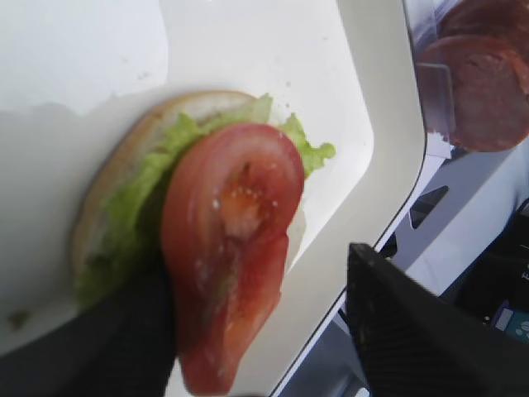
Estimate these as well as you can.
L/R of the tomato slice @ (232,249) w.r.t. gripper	left
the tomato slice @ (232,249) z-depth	11.0 cm
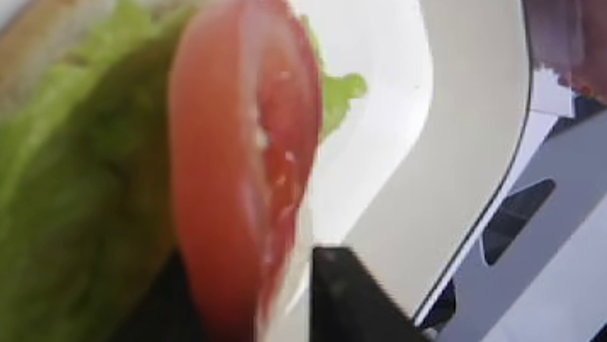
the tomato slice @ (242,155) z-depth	9.4 cm
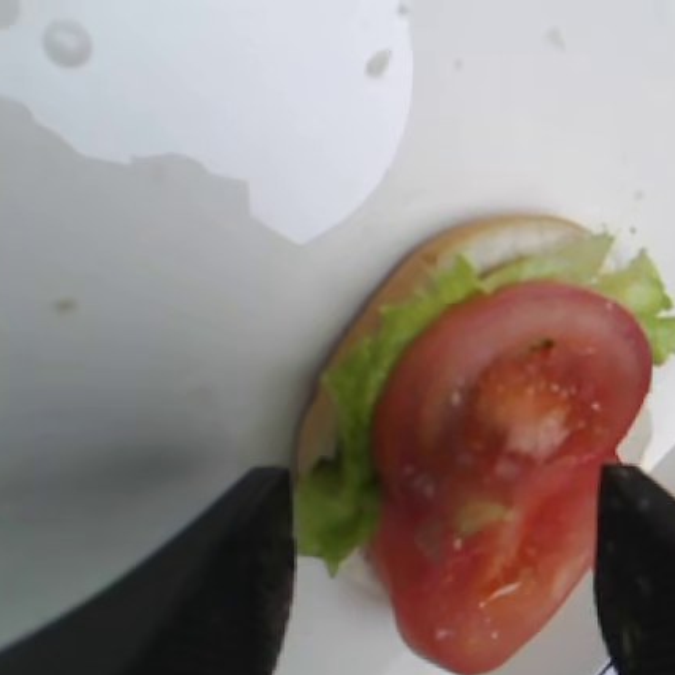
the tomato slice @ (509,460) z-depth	14.7 cm
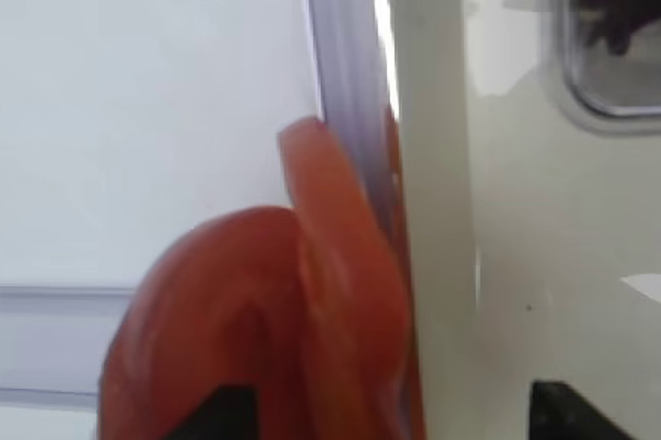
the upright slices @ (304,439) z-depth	14.3 cm
